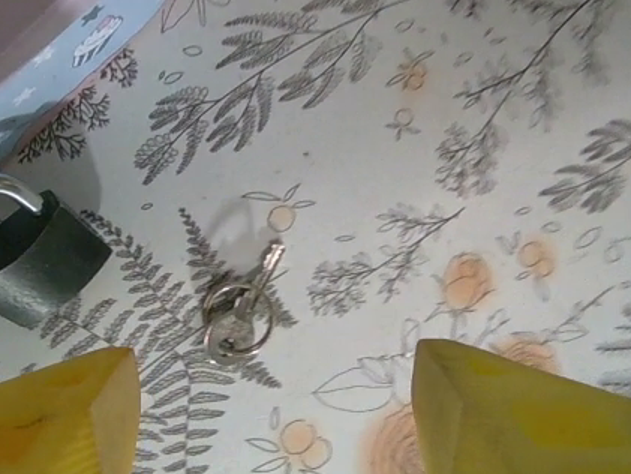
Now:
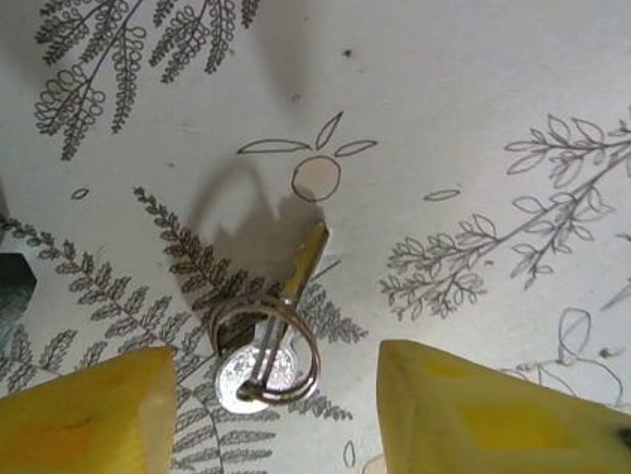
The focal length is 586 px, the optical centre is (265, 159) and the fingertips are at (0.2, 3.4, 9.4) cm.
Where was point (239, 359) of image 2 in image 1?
[223, 322]
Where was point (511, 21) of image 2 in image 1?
[381, 153]
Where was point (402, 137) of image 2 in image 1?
[327, 202]
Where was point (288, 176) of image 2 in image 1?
[266, 214]
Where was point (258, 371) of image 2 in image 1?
[232, 334]
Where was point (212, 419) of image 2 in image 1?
[189, 380]
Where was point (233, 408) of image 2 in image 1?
[207, 368]
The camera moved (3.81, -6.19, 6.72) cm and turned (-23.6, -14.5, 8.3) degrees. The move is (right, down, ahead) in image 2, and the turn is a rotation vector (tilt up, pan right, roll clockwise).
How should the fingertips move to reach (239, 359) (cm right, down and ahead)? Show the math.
Same point in image 1: (223, 322)
Lens distortion: small
Corrected for the turn = (223, 322) rotated by (23.6, 14.5, -8.3) degrees = (380, 70)
Disparity in y = 70 - 359 = -289 px
Pixels from centre = 70 - 159 = -89 px
Depth = (focal length · move down - pixels from centre · move ahead) / disparity = (586 · (-6.19) - (-89) · 6.72) / (-289) = (-3627.34 - (-598.08)) / (-289) = -3029.26 / (-289) = 10.5 cm
Right of the camera = (x - centre x) · depth / focal length = (239 - 265) · 10.5 / 586 = -0.5 cm
Down from the camera = (y - centre y) · depth / focal length = (359 - 159) · 10.5 / 586 = 3.6 cm
Offset = (right, down, depth) - fingertips = (-0.5, 3.6, 10.5) - (0.2, 3.4, 9.4) = (-0.7, 0.2, 1.1) cm
If I closed now, would that point be between the fingertips? maybe
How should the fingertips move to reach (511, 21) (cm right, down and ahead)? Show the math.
Same point in image 1: (381, 153)
Lens distortion: small
Corrected for the turn = (381, 153) rotated by (23.6, 14.5, -8.3) degrees = (549, -152)
Disparity in y = -152 - 21 = -173 px
Pixels from centre = -152 - 159 = -311 px
Depth = (focal length · move down - pixels from centre · move ahead) / disparity = (586 · (-6.19) - (-311) · 6.72) / (-173) = (-3627.34 - (-2089.92)) / (-173) = -1537.42 / (-173) = 8.9 cm
Right of the camera = (x - centre x) · depth / focal length = (511 - 265) · 8.9 / 586 = 3.7 cm
Down from the camera = (y - centre y) · depth / focal length = (21 - 159) · 8.9 / 586 = -2.1 cm
Offset = (right, down, depth) - fingertips = (3.7, -2.1, 8.9) - (0.2, 3.4, 9.4) = (3.5, -5.5, -0.5) cm
If I closed now, would that point be between the fingertips? no
